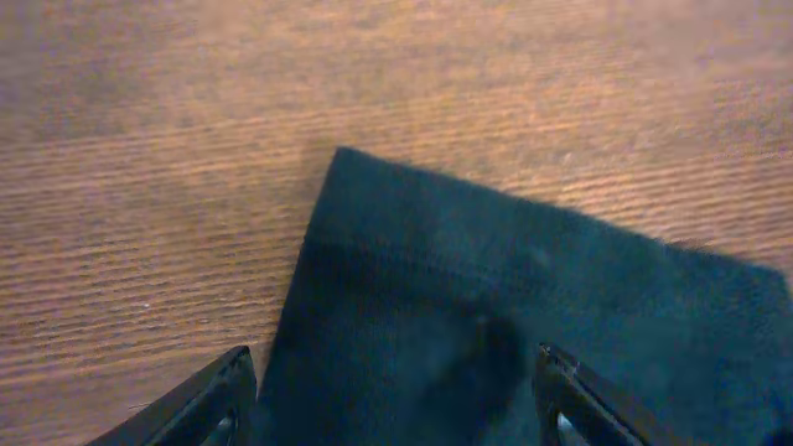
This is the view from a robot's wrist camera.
Compared with the jaws, the sleeve at (521, 323) is off to the right.
